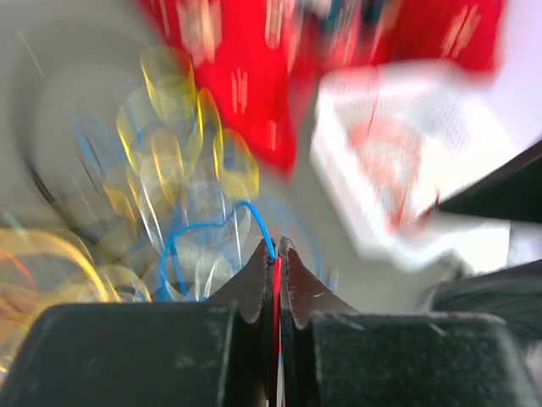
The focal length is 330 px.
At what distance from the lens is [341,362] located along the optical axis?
3.1 centimetres

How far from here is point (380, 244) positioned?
0.446m

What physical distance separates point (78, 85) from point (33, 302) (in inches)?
10.02

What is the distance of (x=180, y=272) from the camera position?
1.209 ft

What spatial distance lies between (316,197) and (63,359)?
0.477 metres

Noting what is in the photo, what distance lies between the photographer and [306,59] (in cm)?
54.9

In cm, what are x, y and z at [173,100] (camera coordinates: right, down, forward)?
(-13.8, -14.0, 44.5)

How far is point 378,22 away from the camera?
0.561 m

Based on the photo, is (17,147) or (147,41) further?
(147,41)

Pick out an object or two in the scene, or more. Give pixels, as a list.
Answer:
- blue cable (197,225)
- thin red wire (276,284)

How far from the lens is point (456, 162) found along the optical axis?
629mm

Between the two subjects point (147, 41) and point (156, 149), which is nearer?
point (156, 149)

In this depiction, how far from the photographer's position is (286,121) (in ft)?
1.628

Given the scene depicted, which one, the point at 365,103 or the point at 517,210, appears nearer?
the point at 517,210

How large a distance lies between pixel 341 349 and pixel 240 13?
45.9 cm

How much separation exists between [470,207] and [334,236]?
266mm

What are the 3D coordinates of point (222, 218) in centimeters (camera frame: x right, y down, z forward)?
(-6.7, 1.8, 41.9)

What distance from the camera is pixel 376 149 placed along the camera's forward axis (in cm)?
58.5
